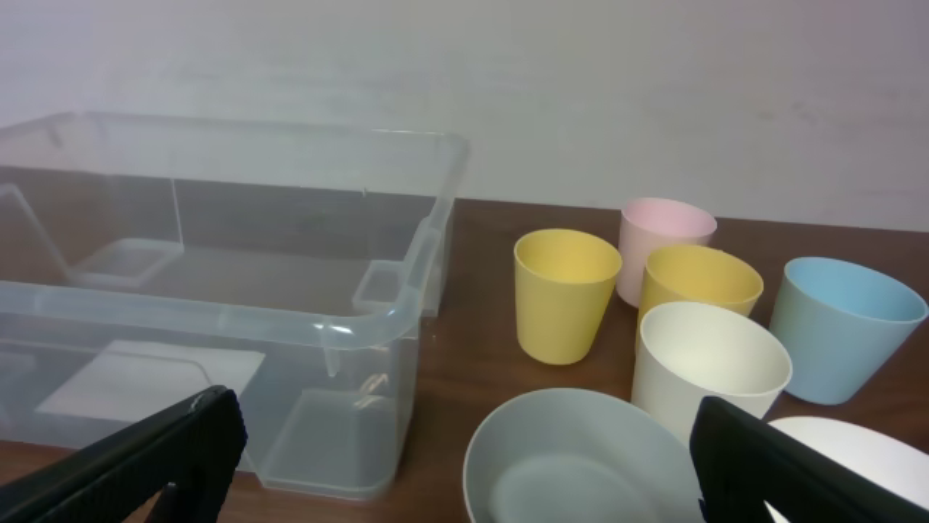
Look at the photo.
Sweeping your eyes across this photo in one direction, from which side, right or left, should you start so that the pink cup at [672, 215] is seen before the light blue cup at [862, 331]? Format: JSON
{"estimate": "left"}
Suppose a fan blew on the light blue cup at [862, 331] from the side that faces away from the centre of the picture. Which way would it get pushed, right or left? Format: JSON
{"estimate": "left"}
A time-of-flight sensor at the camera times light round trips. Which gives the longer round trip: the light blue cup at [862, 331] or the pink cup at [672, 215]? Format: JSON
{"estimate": "the pink cup"}
